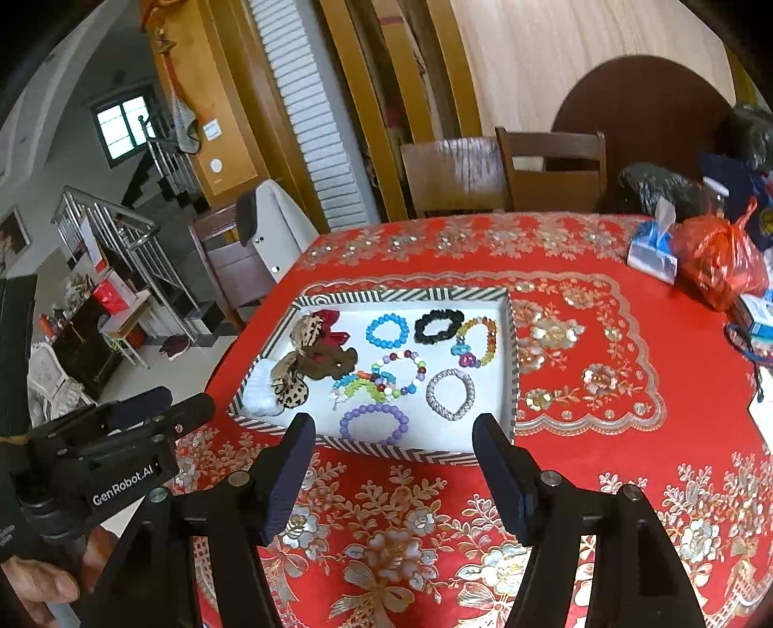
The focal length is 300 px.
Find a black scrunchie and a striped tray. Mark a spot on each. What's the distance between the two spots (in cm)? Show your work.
Black scrunchie: at (438, 315), depth ≈ 39.4 cm
Striped tray: at (420, 299), depth ≈ 41.1 cm
Difference in the image plane ≈ 3.3 cm
Depth difference = 41.1 − 39.4 = 1.7 cm
Straight-line distance = √(difference in the image plane² + depth difference²) = √(3.3² + 1.7²) = 3.7 cm
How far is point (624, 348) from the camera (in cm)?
29.2
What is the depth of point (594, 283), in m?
0.383
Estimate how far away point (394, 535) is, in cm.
22.7
